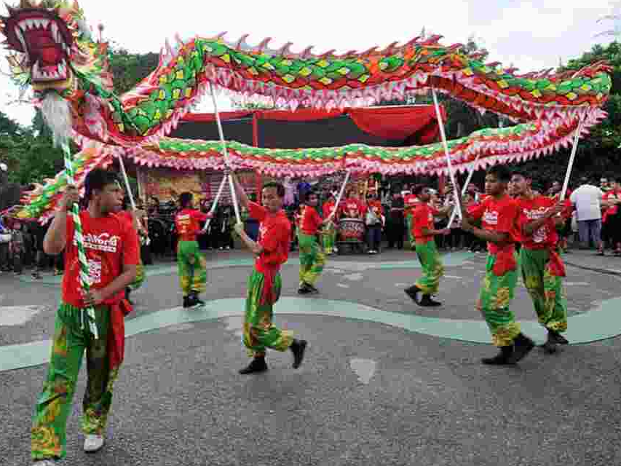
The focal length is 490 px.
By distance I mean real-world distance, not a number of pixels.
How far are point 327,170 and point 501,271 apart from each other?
10.1 metres

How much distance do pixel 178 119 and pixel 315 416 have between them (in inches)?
152

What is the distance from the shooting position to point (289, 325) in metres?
5.86

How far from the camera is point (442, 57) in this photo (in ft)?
21.4

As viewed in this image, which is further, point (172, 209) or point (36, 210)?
point (172, 209)

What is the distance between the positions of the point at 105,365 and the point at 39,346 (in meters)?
2.94

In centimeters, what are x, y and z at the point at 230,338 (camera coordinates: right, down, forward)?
(-87, 114, 533)

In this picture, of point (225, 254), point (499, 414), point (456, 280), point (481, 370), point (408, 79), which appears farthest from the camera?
point (225, 254)

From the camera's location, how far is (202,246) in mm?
14849

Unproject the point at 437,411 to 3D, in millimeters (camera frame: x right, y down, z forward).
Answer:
(883, 1241, 3440)

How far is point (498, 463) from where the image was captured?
9.04ft

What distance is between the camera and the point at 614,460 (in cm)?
275

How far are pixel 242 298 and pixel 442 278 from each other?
377cm

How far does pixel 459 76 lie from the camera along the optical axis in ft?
22.0

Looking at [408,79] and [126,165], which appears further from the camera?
[126,165]

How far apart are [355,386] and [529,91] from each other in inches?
203

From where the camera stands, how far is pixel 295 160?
45.9 ft

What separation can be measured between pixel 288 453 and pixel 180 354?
2.23 metres

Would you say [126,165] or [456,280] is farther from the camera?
[126,165]

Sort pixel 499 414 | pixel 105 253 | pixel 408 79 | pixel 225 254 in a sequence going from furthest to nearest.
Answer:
pixel 225 254 → pixel 408 79 → pixel 499 414 → pixel 105 253

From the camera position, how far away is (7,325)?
6215 millimetres

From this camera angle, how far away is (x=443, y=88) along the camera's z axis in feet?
22.5

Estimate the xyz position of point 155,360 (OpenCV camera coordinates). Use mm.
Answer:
(-1464, 1199, 4655)
